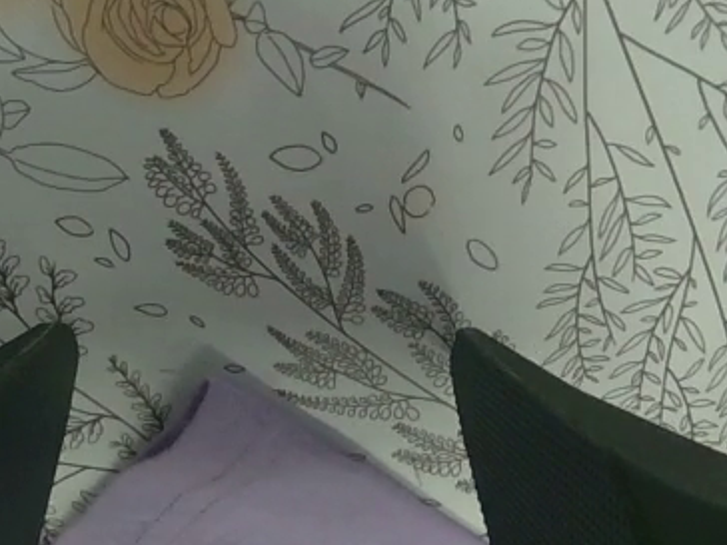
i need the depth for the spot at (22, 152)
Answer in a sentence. The depth of the spot at (22, 152) is 0.130 meters.
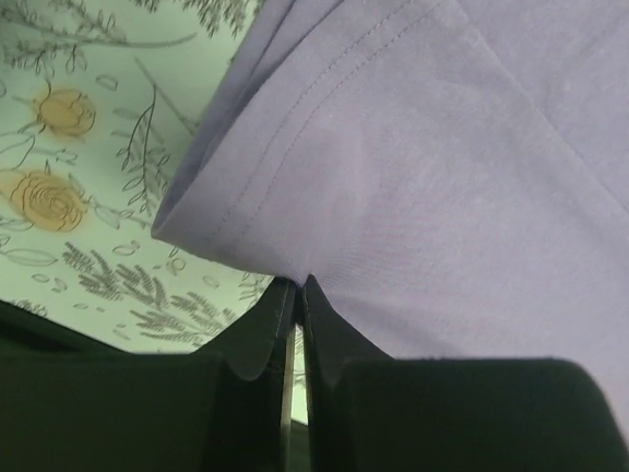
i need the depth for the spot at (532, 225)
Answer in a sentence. The depth of the spot at (532, 225) is 0.185 meters.
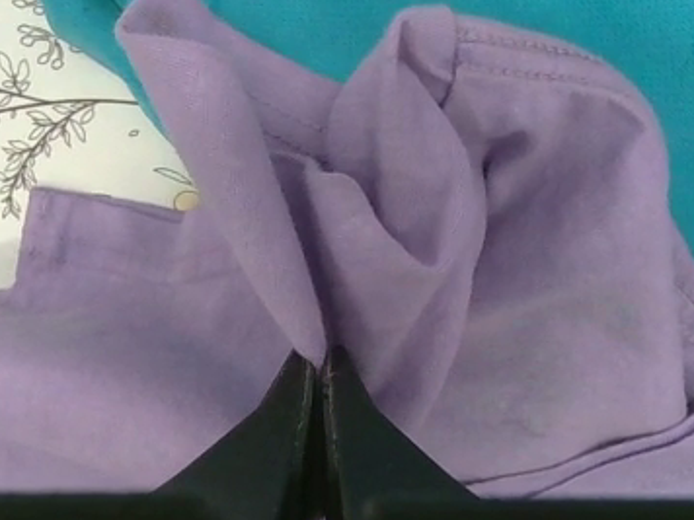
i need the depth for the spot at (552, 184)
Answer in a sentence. The depth of the spot at (552, 184) is 0.191 meters.
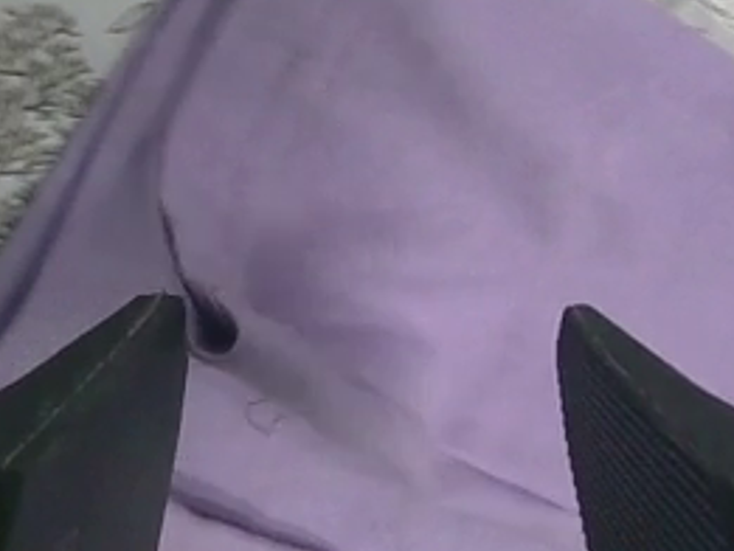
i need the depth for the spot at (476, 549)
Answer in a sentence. The depth of the spot at (476, 549) is 0.246 meters.
